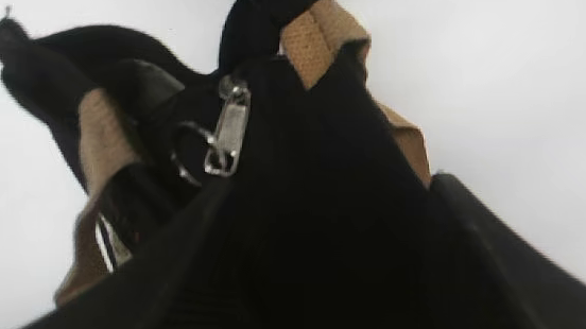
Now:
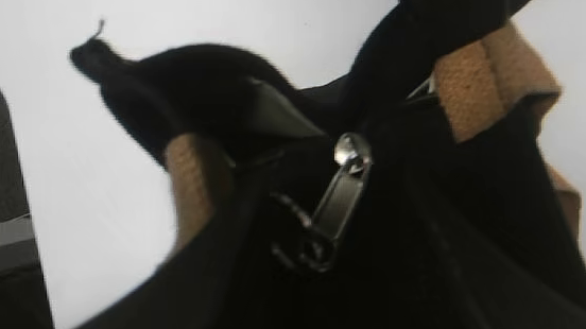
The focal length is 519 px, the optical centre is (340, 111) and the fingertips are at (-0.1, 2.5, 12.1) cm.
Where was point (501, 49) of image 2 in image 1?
[323, 13]
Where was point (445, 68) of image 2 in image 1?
[288, 35]
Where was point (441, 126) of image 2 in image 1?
[294, 80]
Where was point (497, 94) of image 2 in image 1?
[326, 47]
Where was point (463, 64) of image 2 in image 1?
[300, 30]
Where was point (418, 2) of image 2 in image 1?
out of view
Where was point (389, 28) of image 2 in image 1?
[239, 10]
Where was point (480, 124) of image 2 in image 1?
[319, 71]
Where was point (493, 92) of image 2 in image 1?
[323, 46]
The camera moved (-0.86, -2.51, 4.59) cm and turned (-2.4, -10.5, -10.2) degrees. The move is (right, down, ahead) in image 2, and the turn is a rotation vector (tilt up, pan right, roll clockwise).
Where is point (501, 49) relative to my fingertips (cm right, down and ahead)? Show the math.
Same point in image 1: (323, 13)
Lens distortion: small
Corrected for the turn = (323, 13) rotated by (2.4, 10.5, 10.2) degrees = (439, -4)
Disparity in x = 439 - 501 = -62 px
Pixels from centre = 439 - 340 = 99 px
Depth = (focal length * move right - pixels from centre * move ahead) / disparity = (519 * (-0.86) - 99 * 4.59) / (-62) = (-446.34 - 454.41) / (-62) = -900.75 / (-62) = 14.5 cm
Right of the camera = (x - centre x) * depth / focal length = (501 - 340) * 14.5 / 519 = 4.5 cm
Down from the camera = (y - centre y) * depth / focal length = (49 - 111) * 14.5 / 519 = -1.7 cm
Offset = (right, down, depth) - fingertips = (4.5, -1.7, 14.5) - (-0.1, 2.5, 12.1) = (4.6, -4.2, 2.4) cm
Between the fingers? no
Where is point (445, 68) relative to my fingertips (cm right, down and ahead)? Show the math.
Same point in image 1: (288, 35)
Lens distortion: small
Corrected for the turn = (288, 35) rotated by (2.4, 10.5, 10.2) degrees = (399, 13)
Disparity in y = 13 - 68 = -55 px
Pixels from centre = 13 - 111 = -98 px
Depth = (focal length * move down - pixels from centre * move ahead) / disparity = (519 * (-2.51) - (-98) * 4.59) / (-55) = (-1302.69 - (-449.82)) / (-55) = -852.87 / (-55) = 15.5 cm
Right of the camera = (x - centre x) * depth / focal length = (445 - 340) * 15.5 / 519 = 3.1 cm
Down from the camera = (y - centre y) * depth / focal length = (68 - 111) * 15.5 / 519 = -1.3 cm
Offset = (right, down, depth) - fingertips = (3.1, -1.3, 15.5) - (-0.1, 2.5, 12.1) = (3.2, -3.8, 3.4) cm
Between the fingers? no
